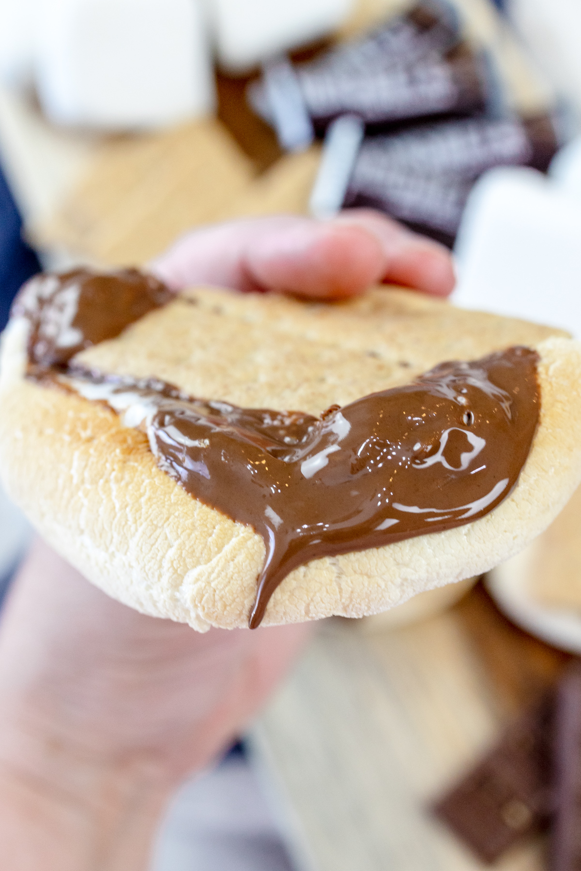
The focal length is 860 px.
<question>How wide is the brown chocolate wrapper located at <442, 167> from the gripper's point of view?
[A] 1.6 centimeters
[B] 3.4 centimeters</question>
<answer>[B]</answer>
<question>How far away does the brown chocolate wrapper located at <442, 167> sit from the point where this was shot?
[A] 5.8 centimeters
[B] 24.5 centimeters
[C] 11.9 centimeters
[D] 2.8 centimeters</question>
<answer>[B]</answer>
